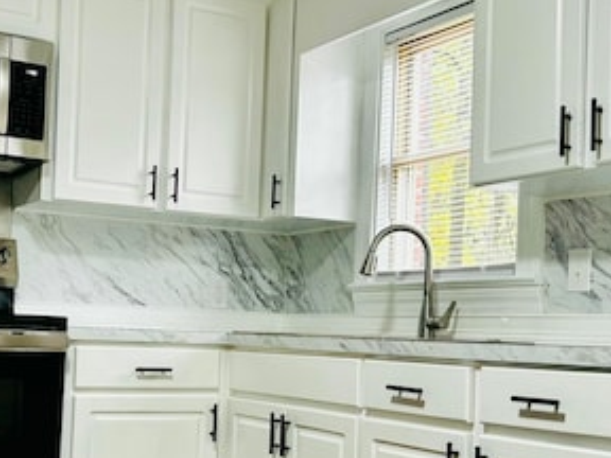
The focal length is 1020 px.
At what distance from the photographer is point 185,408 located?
3.32 metres

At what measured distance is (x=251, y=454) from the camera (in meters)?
3.21

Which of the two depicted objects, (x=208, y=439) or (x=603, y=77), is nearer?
(x=603, y=77)

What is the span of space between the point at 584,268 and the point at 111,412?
58.7 inches

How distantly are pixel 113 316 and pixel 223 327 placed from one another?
0.48 meters

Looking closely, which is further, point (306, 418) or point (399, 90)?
point (399, 90)

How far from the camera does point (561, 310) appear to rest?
2929 mm

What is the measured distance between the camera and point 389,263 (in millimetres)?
3654

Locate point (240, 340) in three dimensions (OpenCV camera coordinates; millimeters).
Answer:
(-213, 366, 3322)

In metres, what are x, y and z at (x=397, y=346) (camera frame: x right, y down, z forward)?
(0.23, 0.30, 2.63)

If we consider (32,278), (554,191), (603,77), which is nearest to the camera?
(603,77)

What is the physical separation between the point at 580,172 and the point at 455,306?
0.76 meters

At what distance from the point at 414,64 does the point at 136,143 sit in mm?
1012

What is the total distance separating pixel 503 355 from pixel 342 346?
0.60 m

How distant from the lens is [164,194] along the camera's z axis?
3595 mm

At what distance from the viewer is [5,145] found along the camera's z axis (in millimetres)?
3230

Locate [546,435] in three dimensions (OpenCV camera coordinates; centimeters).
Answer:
(50, 44, 220)

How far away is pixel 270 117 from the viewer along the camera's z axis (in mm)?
3821

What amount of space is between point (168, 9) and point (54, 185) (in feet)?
2.61

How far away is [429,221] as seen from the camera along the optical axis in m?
3.53

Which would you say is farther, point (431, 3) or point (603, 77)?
point (431, 3)

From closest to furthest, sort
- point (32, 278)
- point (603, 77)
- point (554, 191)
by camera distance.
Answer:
point (603, 77) → point (554, 191) → point (32, 278)

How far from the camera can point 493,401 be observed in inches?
91.5
